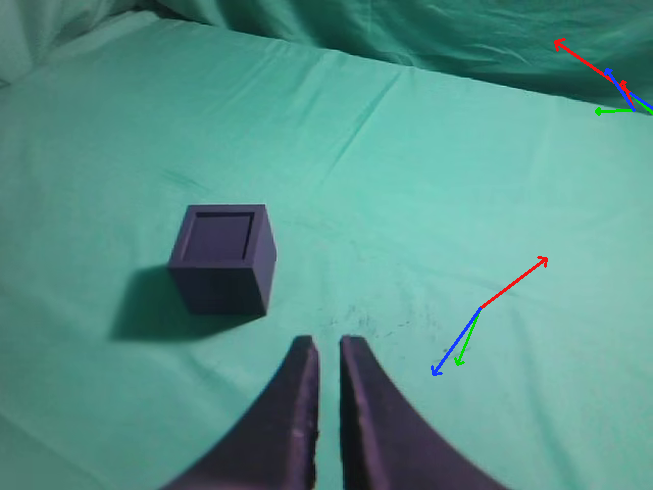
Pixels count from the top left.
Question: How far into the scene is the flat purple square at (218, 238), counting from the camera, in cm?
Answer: 47.6 cm

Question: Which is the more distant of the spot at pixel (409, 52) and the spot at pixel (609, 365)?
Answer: The spot at pixel (409, 52)

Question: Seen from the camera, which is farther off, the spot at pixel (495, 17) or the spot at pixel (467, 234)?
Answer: The spot at pixel (495, 17)

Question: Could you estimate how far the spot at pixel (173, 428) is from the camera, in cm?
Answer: 43.0 cm

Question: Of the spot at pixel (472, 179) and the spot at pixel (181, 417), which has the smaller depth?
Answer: The spot at pixel (181, 417)

